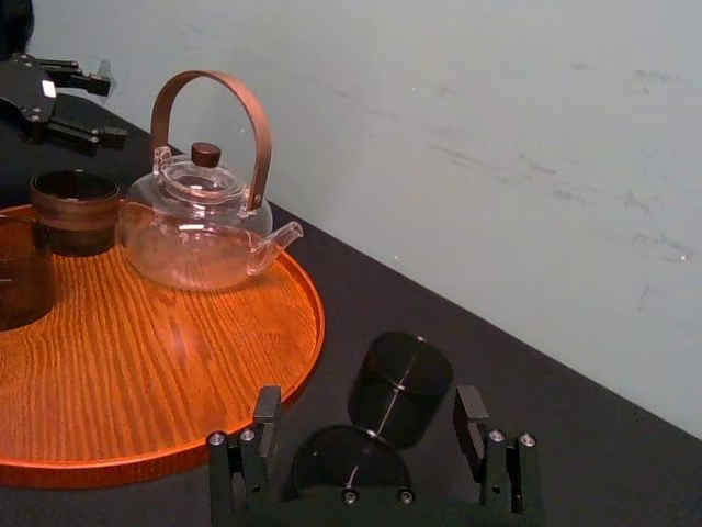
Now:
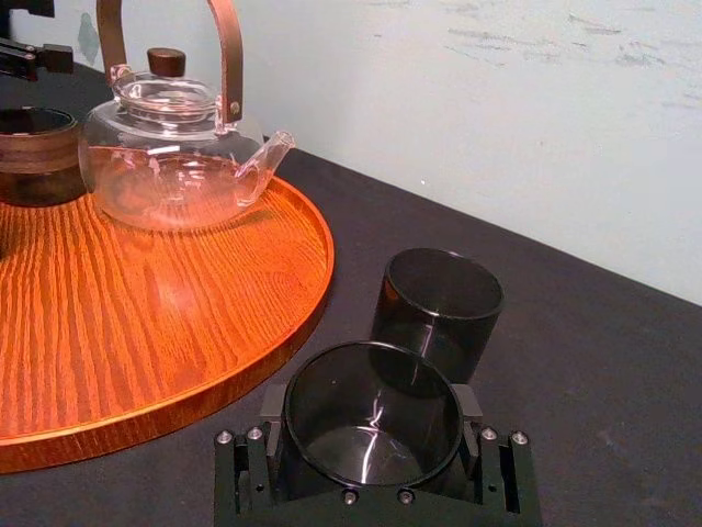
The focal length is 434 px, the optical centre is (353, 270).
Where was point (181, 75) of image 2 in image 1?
[215, 165]
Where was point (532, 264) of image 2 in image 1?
[479, 339]
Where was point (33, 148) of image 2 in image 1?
[82, 212]
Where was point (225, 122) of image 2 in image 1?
[248, 209]
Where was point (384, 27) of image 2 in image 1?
[377, 131]
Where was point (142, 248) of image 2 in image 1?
[166, 304]
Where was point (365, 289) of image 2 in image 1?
[347, 353]
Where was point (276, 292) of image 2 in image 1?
[278, 352]
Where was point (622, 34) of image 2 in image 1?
[556, 175]
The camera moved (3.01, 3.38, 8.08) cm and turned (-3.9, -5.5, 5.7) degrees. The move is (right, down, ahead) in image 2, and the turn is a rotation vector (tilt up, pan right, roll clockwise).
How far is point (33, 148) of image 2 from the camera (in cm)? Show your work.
Same point in image 1: (82, 212)
Lens distortion: small
Corrected for the turn = (82, 212) rotated by (3.9, 5.5, -5.7) degrees = (129, 210)
Parallax in x = 129 - 33 = 96 px
Pixels from centre = 129 - 353 = -224 px
Depth = (focal length * move right - pixels from centre * move ahead) / parallax = (434 * 3.01 - (-224) * 8.08) / 96 = (1306.34 - (-1809.92)) / 96 = 3116.26 / 96 = 32.5 cm
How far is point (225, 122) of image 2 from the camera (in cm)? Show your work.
Same point in image 1: (248, 209)
Lens distortion: small
Corrected for the turn = (248, 209) rotated by (3.9, 5.5, -5.7) degrees = (283, 189)
Parallax in y = 189 - 122 = 67 px
Pixels from centre = 189 - 270 = -81 px
Depth = (focal length * move down - pixels from centre * move ahead) / parallax = (434 * 3.38 - (-81) * 8.08) / 67 = (1466.92 - (-654.48)) / 67 = 2121.4 / 67 = 31.7 cm
